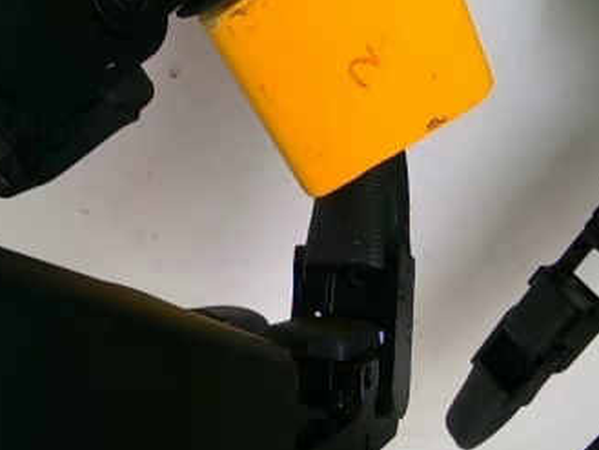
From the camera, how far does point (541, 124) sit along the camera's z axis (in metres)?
0.335

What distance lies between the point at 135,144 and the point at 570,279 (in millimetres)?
178

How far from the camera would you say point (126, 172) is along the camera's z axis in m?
0.298

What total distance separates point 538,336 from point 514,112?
0.336 feet

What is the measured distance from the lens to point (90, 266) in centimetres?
33.0

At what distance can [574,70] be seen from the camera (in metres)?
0.317

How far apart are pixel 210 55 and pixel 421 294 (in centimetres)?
19.4

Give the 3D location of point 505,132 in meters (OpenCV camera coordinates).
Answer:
(0.093, -0.043, 0.333)

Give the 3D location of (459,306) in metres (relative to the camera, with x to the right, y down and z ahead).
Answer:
(0.089, 0.046, 0.418)

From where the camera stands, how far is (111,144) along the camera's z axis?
287mm

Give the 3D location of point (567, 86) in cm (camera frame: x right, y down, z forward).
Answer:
(11.8, -6.1, 32.3)

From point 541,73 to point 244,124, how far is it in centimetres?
13.0

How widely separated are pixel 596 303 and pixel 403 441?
262mm

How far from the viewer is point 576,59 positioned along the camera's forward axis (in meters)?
0.314

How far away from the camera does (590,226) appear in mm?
267

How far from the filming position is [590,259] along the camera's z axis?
0.413 meters

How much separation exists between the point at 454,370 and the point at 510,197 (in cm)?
14.2

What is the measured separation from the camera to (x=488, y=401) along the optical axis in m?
0.307
